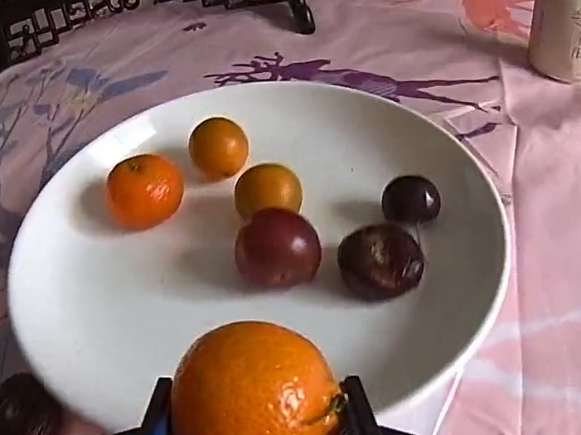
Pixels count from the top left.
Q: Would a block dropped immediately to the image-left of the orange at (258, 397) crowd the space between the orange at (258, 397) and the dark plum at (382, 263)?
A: No.
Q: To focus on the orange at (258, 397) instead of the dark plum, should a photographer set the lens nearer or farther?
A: Nearer.
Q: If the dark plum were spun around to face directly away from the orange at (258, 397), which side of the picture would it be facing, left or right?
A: Right.
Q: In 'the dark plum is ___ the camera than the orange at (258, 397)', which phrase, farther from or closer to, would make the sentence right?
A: Farther from.
